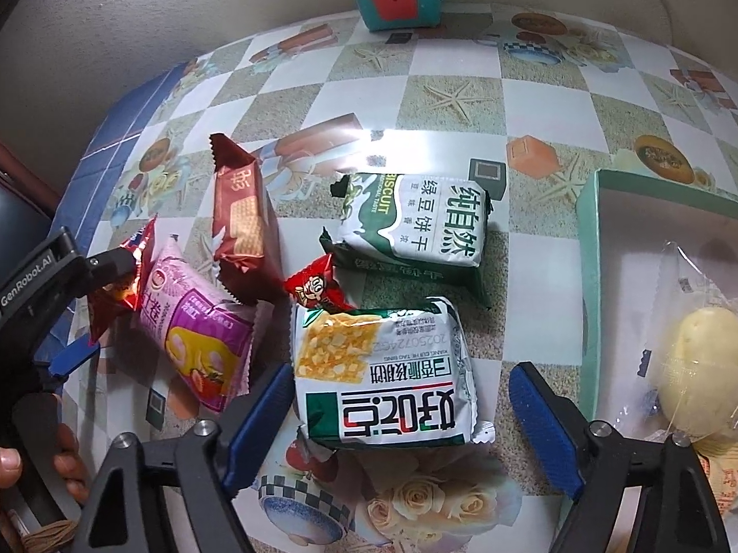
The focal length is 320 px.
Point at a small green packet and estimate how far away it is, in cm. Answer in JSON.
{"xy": [412, 227], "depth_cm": 12.2}
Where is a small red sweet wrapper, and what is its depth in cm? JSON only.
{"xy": [315, 286], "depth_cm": 13.0}
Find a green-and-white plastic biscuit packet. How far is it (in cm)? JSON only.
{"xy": [378, 376], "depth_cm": 10.5}
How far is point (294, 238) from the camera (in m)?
0.158
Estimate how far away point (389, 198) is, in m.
0.128
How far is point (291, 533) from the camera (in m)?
0.109
